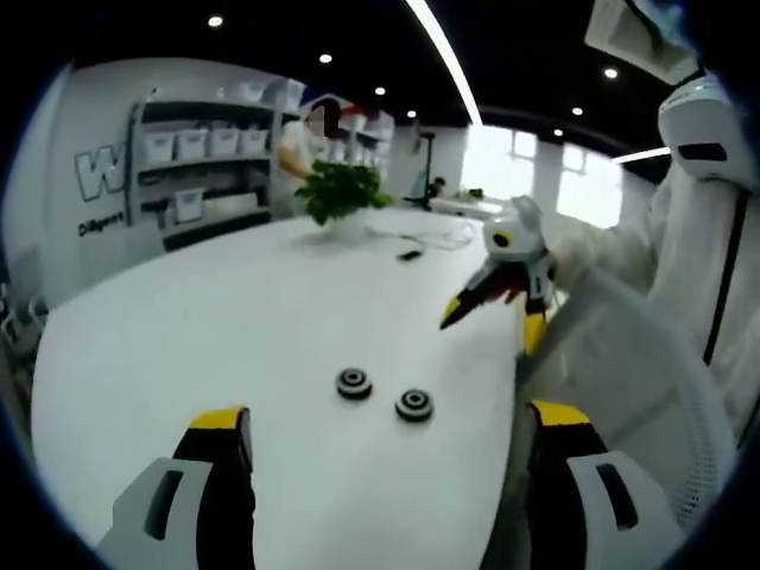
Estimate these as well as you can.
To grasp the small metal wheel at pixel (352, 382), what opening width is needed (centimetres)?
4 cm
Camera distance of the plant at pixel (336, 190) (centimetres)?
81 cm
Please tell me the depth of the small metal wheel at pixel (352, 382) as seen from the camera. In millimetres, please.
279 mm
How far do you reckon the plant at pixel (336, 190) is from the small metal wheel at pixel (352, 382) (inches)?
28 in
